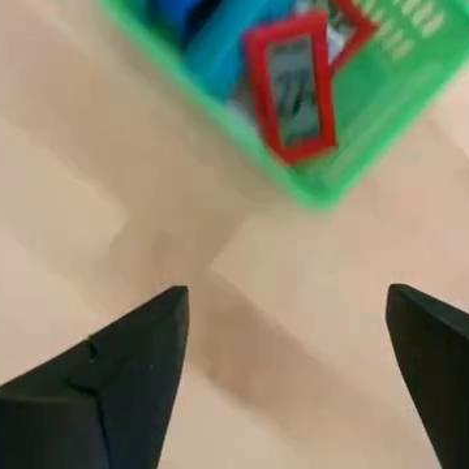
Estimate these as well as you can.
The lateral move that lines the hand up with the green basket at pixel (430, 37) is 7.4 centimeters to the right.
The forward offset of the green basket at pixel (430, 37) from the gripper's fingertips along the tool axis is 12.5 centimeters.
